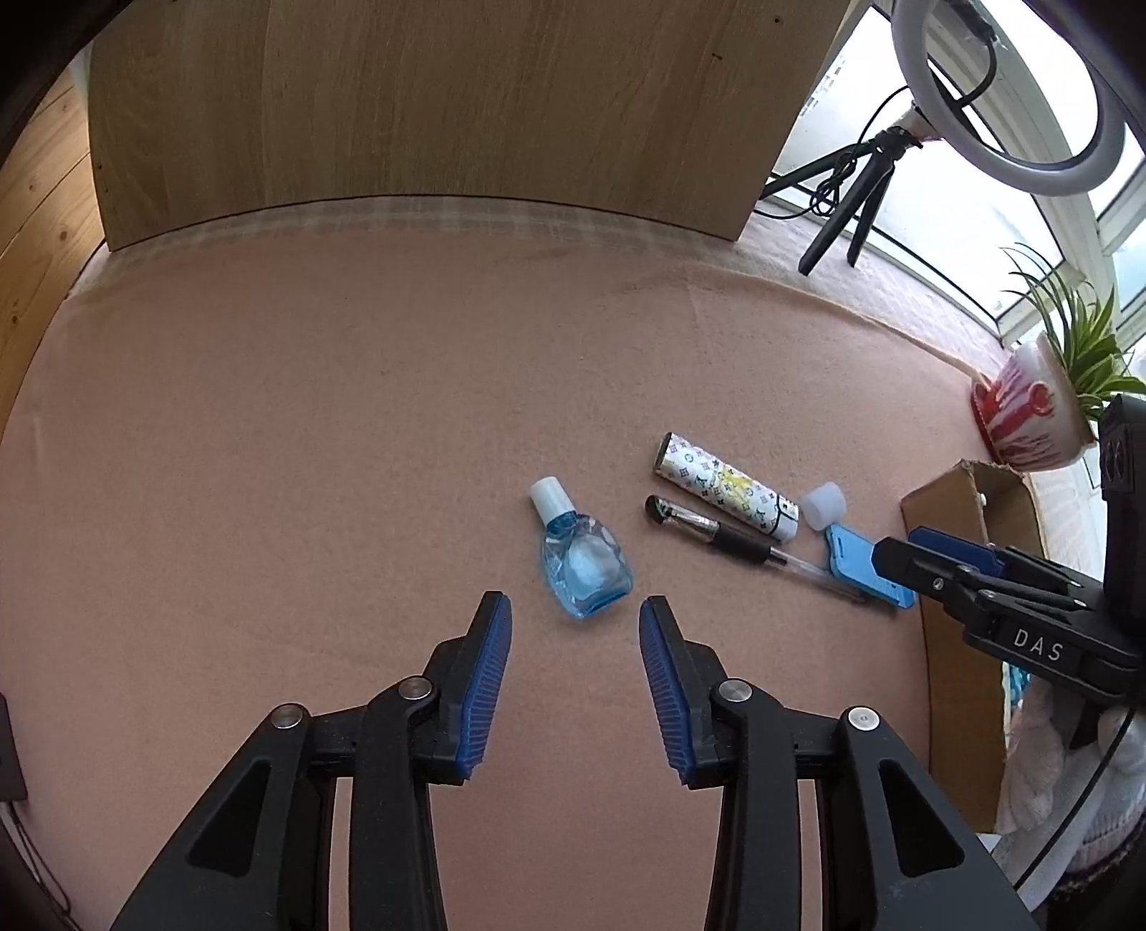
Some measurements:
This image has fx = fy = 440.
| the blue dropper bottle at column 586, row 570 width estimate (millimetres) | 27 |
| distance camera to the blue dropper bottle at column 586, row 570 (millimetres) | 162 |
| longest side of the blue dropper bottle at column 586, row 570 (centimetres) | 6 |
